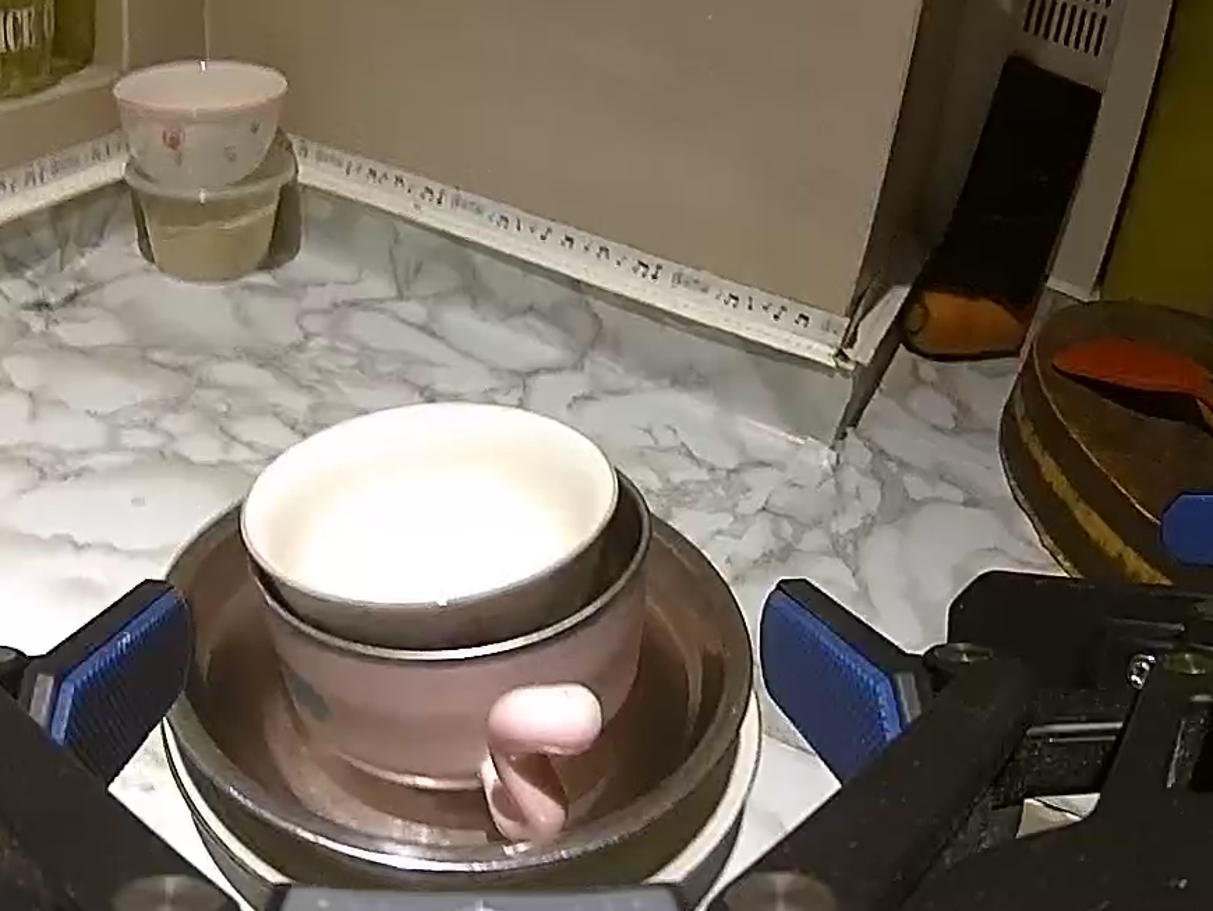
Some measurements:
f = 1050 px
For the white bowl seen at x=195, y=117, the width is 97 millimeters.
